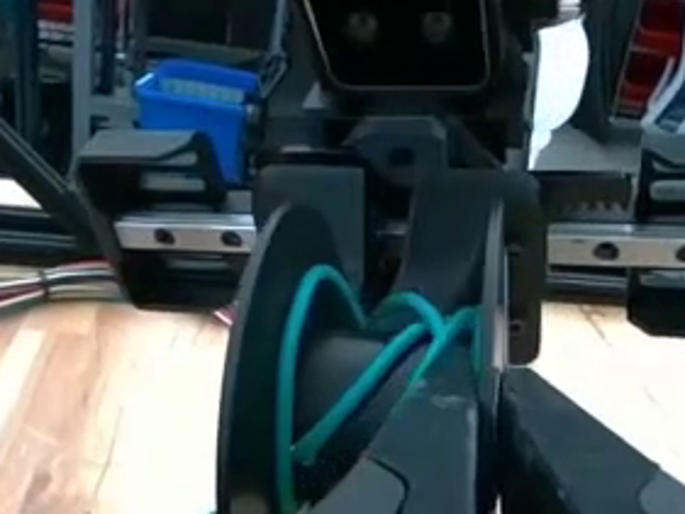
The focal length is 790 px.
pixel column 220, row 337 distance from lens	22.1 inches
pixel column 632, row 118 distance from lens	176.7 inches
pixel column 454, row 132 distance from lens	8.1 inches
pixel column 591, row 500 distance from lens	2.6 inches
